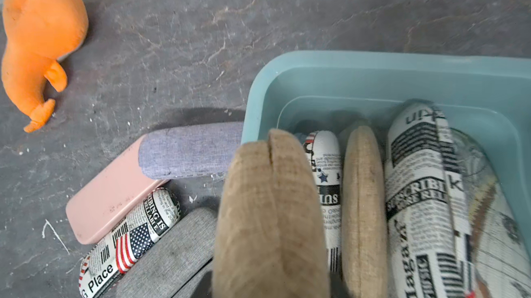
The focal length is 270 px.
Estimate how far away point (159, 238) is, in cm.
35.2
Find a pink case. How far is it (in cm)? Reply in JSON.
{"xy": [120, 187], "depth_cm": 37.7}
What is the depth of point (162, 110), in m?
0.427
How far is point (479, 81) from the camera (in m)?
0.192
